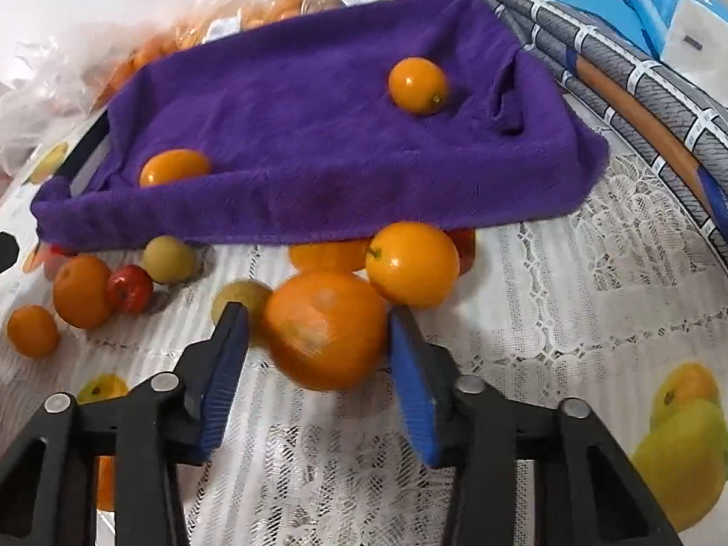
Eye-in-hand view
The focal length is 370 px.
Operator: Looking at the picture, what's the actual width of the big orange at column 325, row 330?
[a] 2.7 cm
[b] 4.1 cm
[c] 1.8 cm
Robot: b
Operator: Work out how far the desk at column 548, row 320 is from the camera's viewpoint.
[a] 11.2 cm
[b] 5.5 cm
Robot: a
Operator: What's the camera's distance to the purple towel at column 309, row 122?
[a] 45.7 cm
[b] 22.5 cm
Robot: b
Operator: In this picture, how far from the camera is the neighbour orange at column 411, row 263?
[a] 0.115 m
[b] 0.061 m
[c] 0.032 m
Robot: a
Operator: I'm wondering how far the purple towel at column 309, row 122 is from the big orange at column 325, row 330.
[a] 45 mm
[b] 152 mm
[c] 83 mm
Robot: b
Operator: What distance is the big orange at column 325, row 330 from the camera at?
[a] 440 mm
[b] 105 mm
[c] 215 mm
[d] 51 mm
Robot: b
